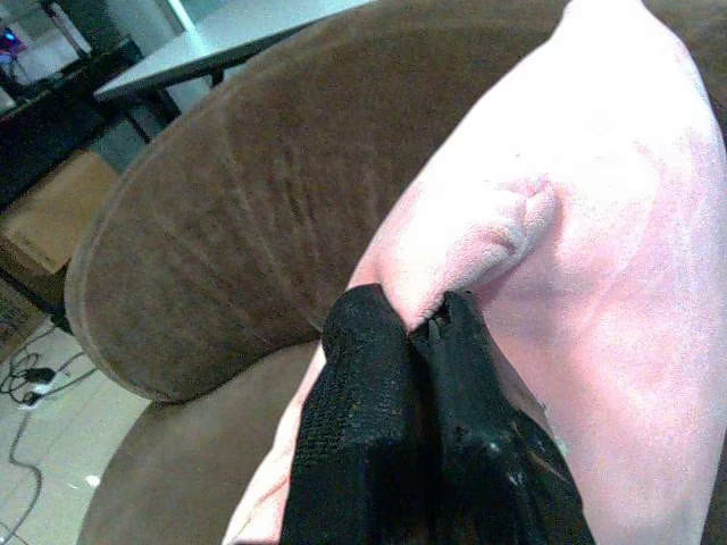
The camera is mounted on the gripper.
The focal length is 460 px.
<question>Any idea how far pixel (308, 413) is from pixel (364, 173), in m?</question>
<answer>0.420 m.</answer>
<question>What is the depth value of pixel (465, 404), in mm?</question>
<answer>61 mm.</answer>
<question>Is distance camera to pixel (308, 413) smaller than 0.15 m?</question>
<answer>Yes.</answer>
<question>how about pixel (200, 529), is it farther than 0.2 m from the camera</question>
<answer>Yes.</answer>
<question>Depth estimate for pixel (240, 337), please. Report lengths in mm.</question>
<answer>657 mm.</answer>
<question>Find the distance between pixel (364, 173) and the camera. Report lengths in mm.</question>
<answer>467 mm.</answer>
